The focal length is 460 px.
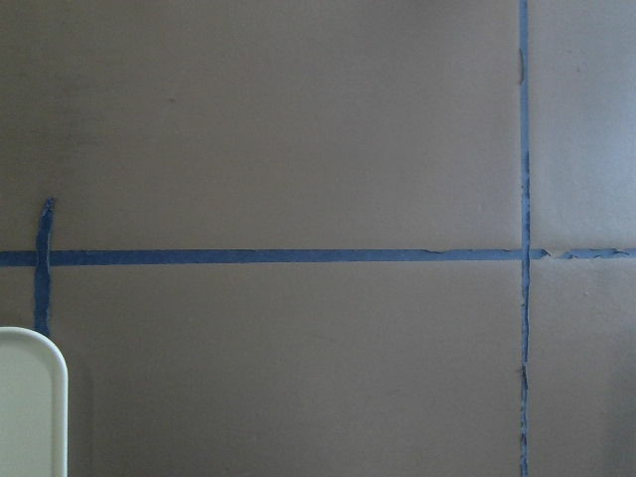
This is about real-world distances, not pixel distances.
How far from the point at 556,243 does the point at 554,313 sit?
0.068m

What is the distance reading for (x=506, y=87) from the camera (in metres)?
0.434

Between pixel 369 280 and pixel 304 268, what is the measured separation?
5.7cm

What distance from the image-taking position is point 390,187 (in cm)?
38.7

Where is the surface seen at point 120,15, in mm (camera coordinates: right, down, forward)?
(-135, -154, 314)

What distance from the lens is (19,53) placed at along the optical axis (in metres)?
0.292

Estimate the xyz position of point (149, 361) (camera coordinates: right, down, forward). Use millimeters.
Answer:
(-116, 83, 317)

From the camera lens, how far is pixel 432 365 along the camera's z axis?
1.314 feet

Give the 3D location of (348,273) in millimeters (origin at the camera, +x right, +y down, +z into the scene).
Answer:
(24, 26, 373)

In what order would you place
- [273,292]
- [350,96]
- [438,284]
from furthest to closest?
[438,284]
[350,96]
[273,292]

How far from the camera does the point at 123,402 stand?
311 millimetres

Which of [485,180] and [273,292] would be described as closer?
[273,292]

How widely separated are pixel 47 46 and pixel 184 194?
12.7cm

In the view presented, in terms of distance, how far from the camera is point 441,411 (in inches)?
15.87

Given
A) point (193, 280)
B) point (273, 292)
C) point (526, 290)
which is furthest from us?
point (526, 290)

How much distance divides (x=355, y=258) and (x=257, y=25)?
19.4cm

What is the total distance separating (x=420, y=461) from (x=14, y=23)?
1.453 ft

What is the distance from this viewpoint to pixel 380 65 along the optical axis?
1.266ft

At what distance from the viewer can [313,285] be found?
362mm

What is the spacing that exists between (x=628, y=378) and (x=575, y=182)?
0.219 meters

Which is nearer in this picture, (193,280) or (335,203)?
(193,280)

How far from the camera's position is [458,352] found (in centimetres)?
41.0

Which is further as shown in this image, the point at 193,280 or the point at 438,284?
the point at 438,284
